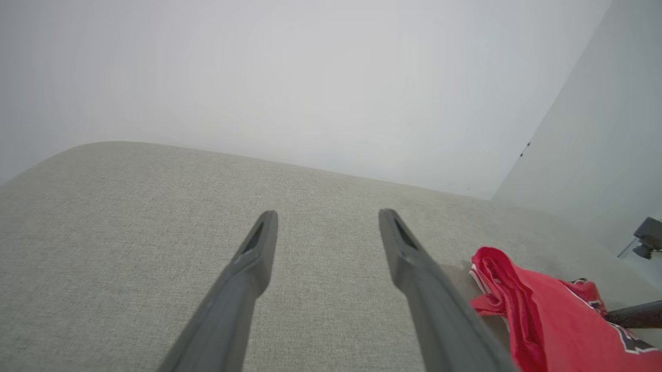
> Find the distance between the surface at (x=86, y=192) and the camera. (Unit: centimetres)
30.1 centimetres
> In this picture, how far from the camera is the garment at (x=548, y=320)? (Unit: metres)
0.215 metres
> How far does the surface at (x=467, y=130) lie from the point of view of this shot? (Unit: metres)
0.701 metres
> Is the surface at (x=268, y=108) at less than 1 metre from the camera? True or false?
true
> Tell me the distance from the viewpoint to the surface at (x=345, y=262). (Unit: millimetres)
286 millimetres
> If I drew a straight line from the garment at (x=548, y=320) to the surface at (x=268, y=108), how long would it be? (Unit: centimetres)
59.3 centimetres
